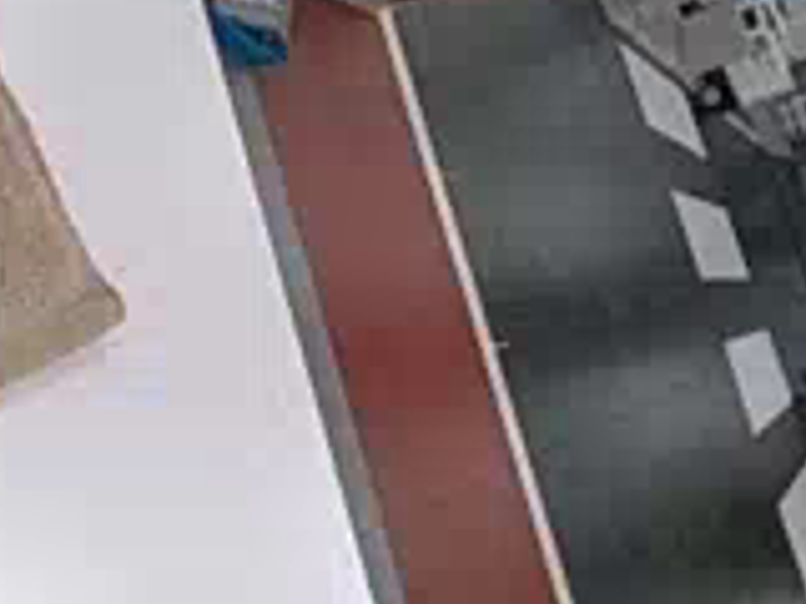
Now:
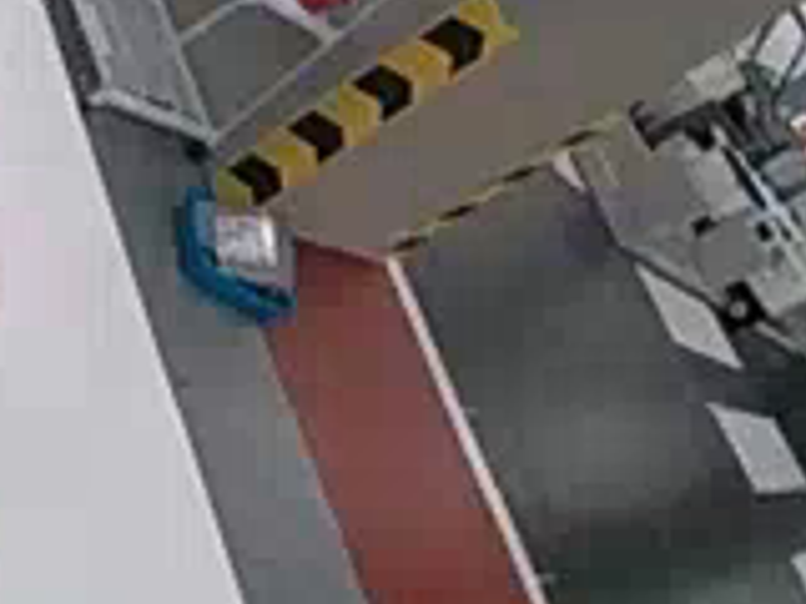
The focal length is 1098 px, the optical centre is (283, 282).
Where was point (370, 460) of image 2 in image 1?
[348, 217]
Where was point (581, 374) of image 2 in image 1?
[556, 148]
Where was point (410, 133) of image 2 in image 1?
out of view
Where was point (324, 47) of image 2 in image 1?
out of view
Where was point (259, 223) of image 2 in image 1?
out of view
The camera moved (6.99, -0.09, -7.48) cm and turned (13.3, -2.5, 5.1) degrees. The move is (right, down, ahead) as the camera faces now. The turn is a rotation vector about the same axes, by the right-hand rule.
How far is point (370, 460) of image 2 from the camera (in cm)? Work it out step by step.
In image 1: (348, 217)
Lens distortion: small
Without the rotation = (348, 217) rotated by (-13.3, 2.5, -5.1) degrees = (403, 466)
Parallax in x = 403 − 370 = 33 px
Pixels from centre = 403 − 283 = 120 px
Depth = (focal length × move right − pixels from centre × move ahead) ÷ parallax = (1098 × 6.99 − 120 × (-7.48)) ÷ 33 = (7675.02 − (-897.6)) ÷ 33 = 8572.62 ÷ 33 = 259.8 cm
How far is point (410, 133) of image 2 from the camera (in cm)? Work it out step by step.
In image 1: out of view, so can't triangulate
Depth by eye ≈ 260.4 cm
